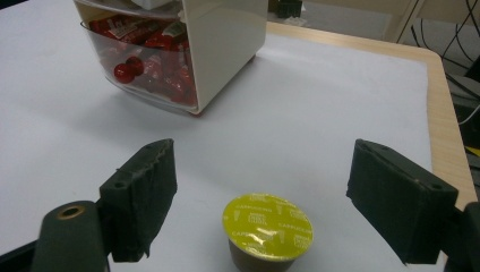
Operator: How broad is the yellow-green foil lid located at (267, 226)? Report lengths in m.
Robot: 0.051 meters
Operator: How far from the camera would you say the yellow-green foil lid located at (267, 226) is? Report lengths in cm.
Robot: 13.9 centimeters
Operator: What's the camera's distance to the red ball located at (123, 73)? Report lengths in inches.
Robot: 8.2 inches
